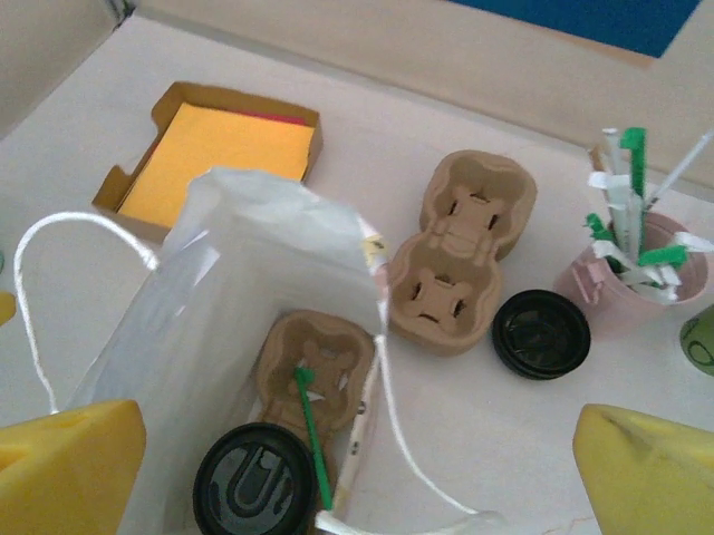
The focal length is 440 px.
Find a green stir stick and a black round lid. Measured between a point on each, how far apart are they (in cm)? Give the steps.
Green stir stick: at (304, 376), depth ≈ 45.1 cm
Black round lid: at (541, 331), depth ≈ 45.0 cm
Difference across the image ≈ 24.9 cm
Depth difference = 45.1 - 45.0 = 0.1 cm
Total distance = √(difference across the image² + depth difference²) = √(24.9² + 0.1²) = 24.9 cm
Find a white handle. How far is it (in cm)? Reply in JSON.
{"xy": [145, 253], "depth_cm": 21.8}
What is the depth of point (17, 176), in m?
0.585
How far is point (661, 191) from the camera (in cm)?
38.2
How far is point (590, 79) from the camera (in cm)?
52.6
